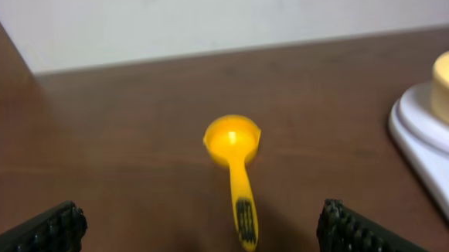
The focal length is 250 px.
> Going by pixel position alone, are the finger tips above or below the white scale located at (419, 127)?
Below.
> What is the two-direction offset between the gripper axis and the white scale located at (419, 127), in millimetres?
223 millimetres to the right; 39 millimetres down.
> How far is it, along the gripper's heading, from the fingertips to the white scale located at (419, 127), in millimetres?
161 millimetres.
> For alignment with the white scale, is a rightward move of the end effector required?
yes
